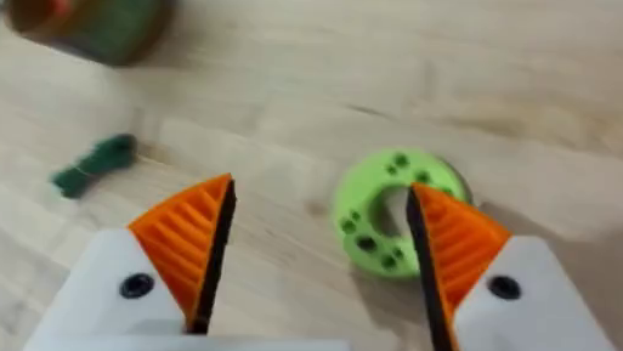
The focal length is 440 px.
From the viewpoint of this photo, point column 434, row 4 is 0.33 m away.
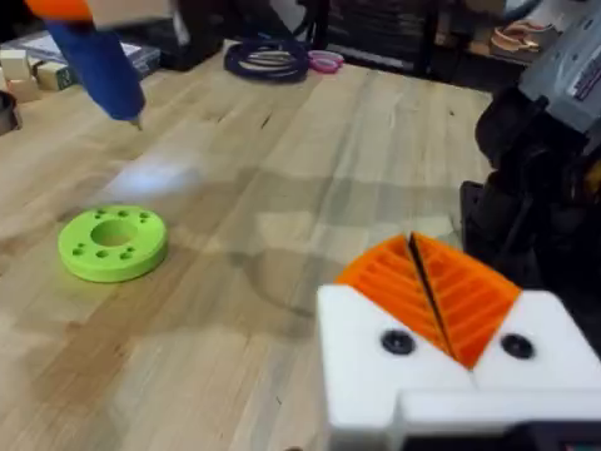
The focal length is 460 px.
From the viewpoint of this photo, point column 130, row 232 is 0.41 m away.
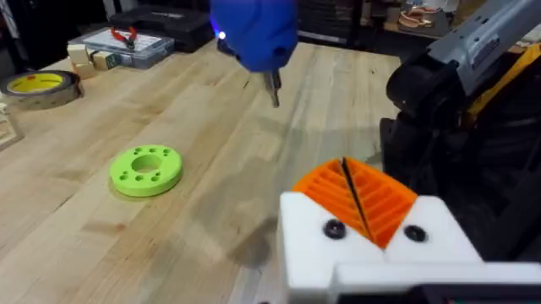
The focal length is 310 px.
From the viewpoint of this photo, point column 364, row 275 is 0.11 m away.
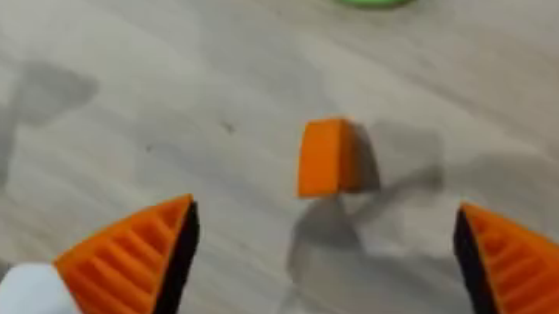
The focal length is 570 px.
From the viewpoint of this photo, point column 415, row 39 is 0.34 m away.
